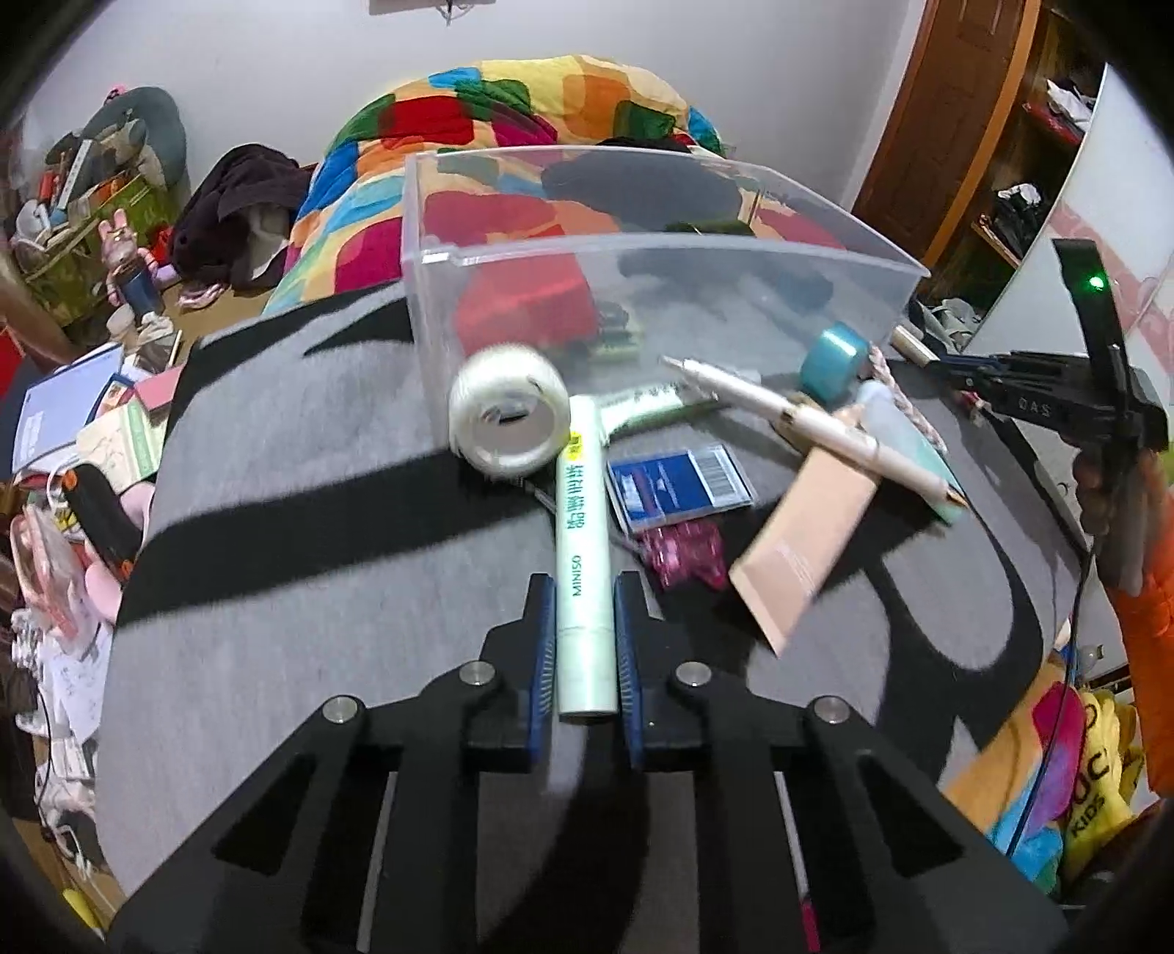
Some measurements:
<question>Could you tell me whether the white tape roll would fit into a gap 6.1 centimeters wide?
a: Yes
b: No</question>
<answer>a</answer>
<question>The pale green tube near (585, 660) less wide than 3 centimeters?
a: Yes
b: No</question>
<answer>a</answer>
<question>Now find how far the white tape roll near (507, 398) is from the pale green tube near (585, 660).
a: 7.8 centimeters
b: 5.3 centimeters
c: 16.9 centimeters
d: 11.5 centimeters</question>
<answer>a</answer>
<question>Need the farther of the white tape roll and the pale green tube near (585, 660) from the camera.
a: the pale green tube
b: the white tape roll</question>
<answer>b</answer>
